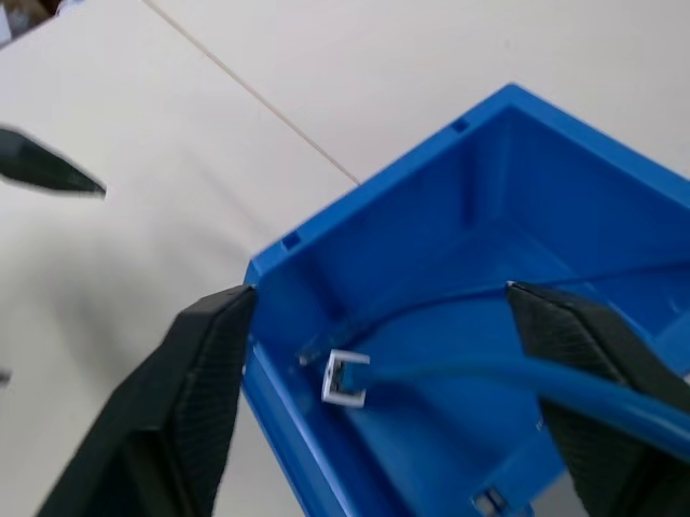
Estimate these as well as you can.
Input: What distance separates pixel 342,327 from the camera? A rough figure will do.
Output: ~23 cm
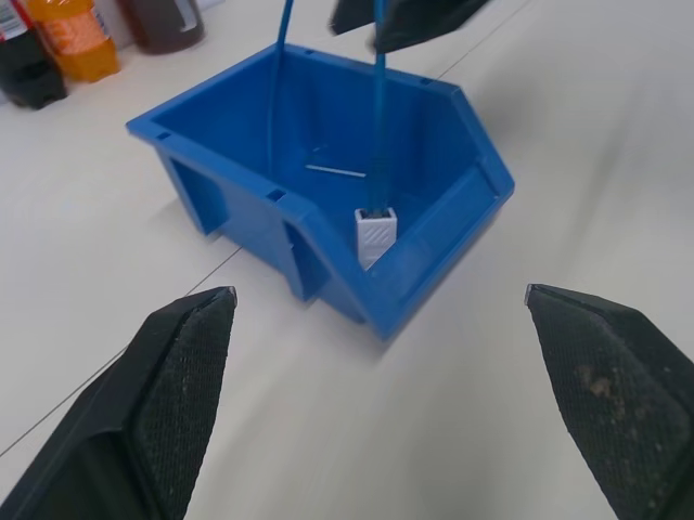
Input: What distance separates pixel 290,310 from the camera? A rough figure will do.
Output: ~24 cm
